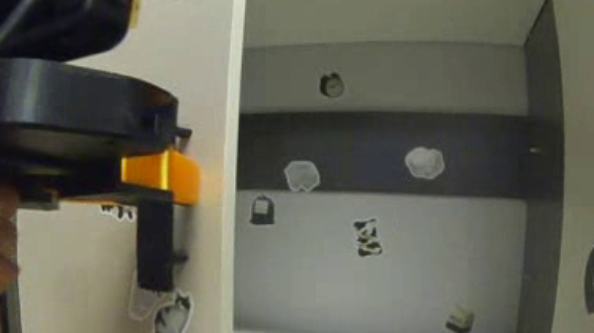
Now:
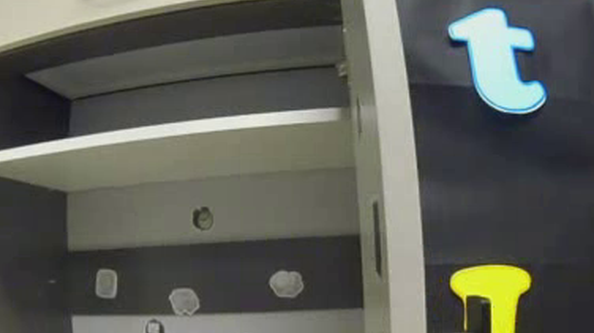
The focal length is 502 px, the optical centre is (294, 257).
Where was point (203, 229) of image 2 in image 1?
[330, 97]
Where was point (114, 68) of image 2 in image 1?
out of view
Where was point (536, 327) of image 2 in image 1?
out of view
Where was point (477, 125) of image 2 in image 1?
out of view
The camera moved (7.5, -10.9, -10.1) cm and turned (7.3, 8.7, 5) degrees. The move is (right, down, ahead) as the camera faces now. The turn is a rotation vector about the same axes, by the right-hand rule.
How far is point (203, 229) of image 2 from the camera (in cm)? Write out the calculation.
In image 1: (330, 97)
Lens distortion: too large to triangulate
Depth by eye: about 77.2 cm
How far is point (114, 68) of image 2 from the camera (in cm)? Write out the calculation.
In image 1: out of view, so can't triangulate
Depth by eye: about 68.1 cm
